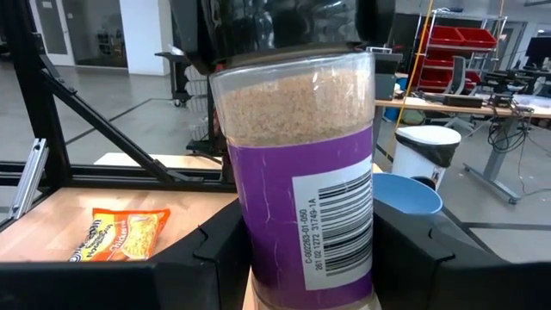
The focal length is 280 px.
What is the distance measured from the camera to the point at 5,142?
262.0 centimetres

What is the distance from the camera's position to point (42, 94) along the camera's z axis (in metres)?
0.498

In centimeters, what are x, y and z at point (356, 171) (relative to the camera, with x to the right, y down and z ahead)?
(2.1, 0.4, 7.2)

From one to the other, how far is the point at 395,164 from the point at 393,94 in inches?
21.19

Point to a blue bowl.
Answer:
(405, 194)

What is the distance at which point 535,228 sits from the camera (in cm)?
201.9

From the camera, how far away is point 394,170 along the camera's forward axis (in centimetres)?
213.0

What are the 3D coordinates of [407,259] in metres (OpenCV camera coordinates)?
(0.032, 0.026, 0.068)

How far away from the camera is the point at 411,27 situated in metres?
4.366

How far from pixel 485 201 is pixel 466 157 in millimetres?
1033

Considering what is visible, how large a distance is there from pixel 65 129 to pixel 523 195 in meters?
4.656

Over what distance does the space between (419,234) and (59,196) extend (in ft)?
2.176

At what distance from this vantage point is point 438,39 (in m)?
4.151

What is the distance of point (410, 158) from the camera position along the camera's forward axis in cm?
197.3

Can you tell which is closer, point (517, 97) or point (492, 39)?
point (517, 97)

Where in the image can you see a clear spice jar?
(297, 173)

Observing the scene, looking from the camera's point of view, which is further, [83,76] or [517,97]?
[83,76]

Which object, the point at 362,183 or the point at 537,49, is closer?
the point at 362,183

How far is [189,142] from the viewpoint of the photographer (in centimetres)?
281.7
